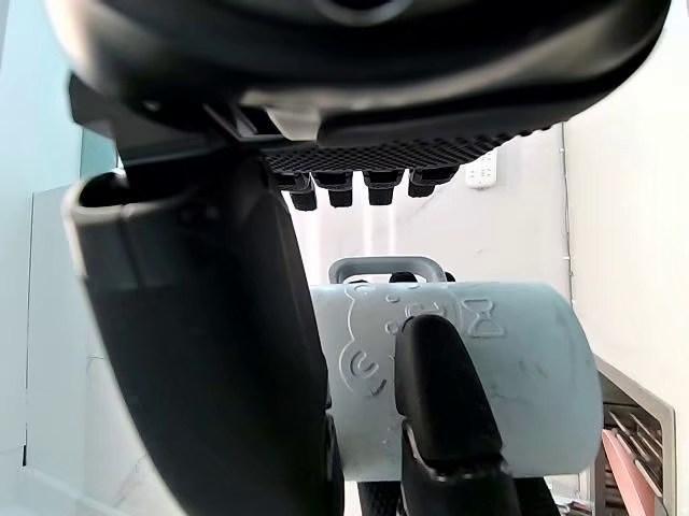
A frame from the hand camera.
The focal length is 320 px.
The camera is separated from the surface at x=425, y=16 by 0.04 m.
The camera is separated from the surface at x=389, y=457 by 0.10 m.
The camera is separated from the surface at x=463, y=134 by 0.07 m.
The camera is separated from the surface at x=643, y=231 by 0.38 m.
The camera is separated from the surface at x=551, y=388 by 0.11 m.
